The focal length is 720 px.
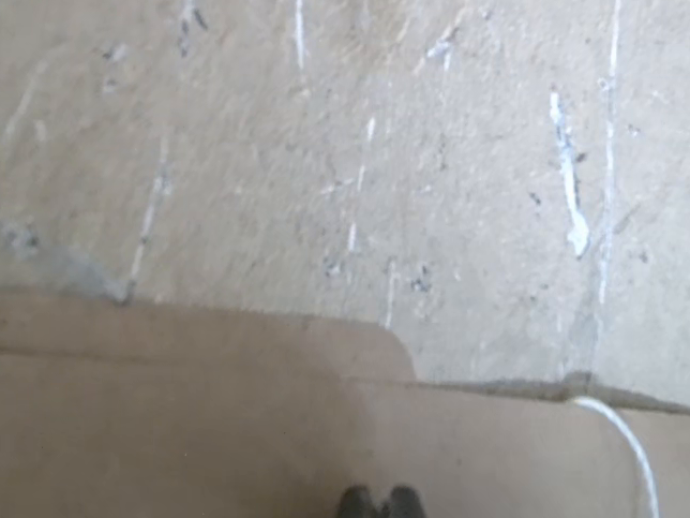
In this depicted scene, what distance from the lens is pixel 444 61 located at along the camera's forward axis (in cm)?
10.8

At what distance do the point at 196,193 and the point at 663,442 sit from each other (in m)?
0.096

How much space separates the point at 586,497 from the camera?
125mm

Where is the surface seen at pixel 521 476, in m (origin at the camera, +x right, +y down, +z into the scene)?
(0.028, 0.030, 0.118)

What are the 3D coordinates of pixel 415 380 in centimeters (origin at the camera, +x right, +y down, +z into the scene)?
(1.1, 1.6, 10.9)

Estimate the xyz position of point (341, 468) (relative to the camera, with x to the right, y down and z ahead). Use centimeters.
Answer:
(0.0, 2.5, 10.3)

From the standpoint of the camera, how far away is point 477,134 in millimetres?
112

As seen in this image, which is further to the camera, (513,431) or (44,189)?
(513,431)

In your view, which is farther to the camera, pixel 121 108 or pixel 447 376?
pixel 447 376

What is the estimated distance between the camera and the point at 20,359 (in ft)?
0.273

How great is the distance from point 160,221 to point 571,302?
0.071 m

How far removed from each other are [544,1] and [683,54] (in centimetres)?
3.7

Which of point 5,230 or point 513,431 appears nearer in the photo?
point 5,230

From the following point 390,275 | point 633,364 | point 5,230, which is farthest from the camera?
point 633,364

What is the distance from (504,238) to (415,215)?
18 mm

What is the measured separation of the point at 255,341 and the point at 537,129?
2.24 inches

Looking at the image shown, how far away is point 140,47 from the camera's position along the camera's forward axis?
0.284ft

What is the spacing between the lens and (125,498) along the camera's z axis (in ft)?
0.294

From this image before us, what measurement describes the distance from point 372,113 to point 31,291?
0.159 ft

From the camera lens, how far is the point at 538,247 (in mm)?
119

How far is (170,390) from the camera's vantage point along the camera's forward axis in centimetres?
9.1

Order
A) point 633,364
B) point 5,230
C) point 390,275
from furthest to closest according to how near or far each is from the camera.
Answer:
point 633,364 → point 390,275 → point 5,230

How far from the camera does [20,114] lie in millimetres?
82
